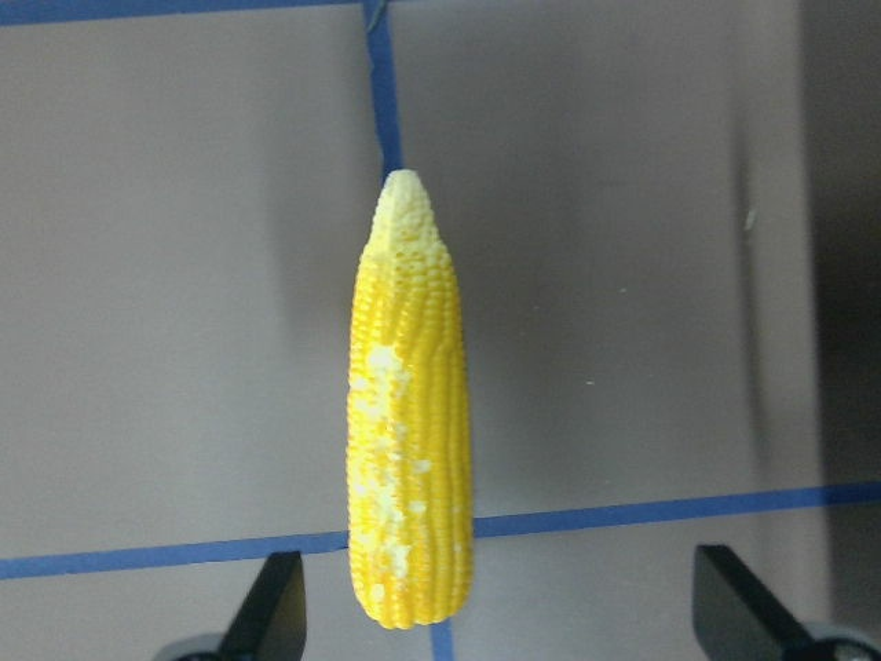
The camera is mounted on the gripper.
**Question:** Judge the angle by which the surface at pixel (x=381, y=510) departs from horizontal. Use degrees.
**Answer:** 18 degrees

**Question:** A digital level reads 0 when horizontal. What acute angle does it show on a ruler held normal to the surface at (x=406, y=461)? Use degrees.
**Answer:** 87 degrees

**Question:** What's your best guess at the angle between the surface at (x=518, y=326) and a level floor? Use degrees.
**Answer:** 0 degrees

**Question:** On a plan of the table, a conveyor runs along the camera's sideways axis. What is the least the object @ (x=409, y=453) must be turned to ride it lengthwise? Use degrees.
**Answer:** 89 degrees

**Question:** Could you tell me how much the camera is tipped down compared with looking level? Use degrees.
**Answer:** 81 degrees

